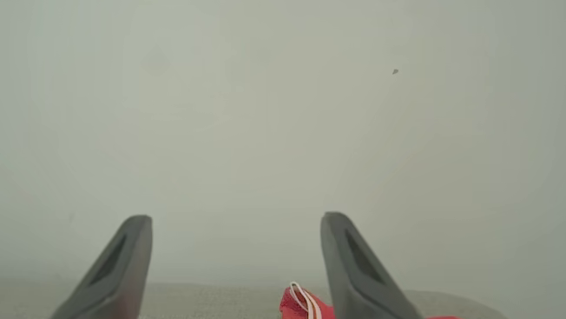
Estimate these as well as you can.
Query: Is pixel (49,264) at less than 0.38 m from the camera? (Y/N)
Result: N
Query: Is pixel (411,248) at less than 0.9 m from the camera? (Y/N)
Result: Y
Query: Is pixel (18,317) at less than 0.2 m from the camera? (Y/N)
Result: N
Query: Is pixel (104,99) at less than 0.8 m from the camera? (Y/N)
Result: Y
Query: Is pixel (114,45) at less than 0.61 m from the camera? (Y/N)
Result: Y
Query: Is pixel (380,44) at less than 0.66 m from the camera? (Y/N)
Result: Y
